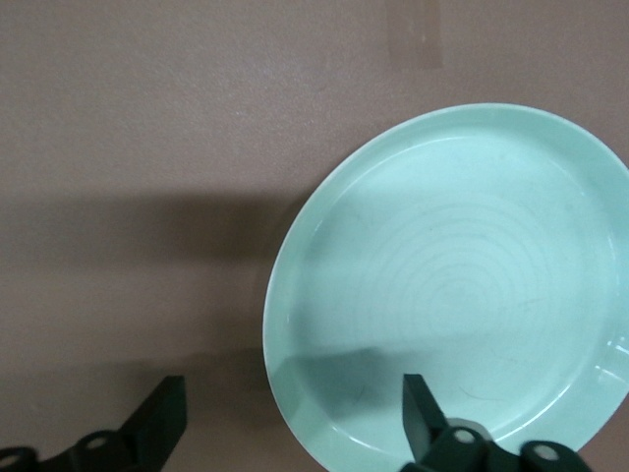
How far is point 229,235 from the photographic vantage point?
0.526ft

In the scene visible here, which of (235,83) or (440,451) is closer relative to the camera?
(440,451)

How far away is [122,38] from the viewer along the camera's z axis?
0.14m

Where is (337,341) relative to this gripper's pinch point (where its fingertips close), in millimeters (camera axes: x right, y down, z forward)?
(20, -16, 11)

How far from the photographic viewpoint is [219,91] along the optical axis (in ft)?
0.48

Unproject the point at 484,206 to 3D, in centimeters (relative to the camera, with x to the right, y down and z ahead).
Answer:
(7.5, -1.5, 17.1)

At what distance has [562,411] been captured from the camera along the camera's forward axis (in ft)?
0.65

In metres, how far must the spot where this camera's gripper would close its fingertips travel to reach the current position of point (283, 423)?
0.03

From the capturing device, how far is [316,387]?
17.9 centimetres

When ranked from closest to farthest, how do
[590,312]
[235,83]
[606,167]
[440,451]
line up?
[440,451] → [235,83] → [606,167] → [590,312]

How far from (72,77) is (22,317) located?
3.81 inches

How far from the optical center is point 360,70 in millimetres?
153

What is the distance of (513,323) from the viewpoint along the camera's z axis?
18.7 centimetres

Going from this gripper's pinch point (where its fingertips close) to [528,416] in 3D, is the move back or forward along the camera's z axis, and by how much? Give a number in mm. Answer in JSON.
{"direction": "forward", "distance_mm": 34}

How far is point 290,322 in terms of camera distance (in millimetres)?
168

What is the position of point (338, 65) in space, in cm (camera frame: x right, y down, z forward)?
(0.8, -7.0, 15.1)

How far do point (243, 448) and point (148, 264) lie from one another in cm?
9.8

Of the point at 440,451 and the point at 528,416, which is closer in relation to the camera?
the point at 440,451

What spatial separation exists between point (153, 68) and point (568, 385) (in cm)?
24.6

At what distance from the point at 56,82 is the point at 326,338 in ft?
0.48

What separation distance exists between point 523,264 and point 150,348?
0.572ft

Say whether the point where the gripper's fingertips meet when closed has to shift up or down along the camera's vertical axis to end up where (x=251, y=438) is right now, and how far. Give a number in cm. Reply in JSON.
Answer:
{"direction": "down", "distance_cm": 3.2}

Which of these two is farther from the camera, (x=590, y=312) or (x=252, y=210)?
(x=590, y=312)

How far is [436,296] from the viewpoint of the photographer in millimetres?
177

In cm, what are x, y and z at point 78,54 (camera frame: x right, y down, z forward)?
(-8.7, -6.8, 13.7)

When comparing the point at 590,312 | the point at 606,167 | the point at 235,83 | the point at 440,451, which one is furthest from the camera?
the point at 590,312

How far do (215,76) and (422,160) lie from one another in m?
0.09
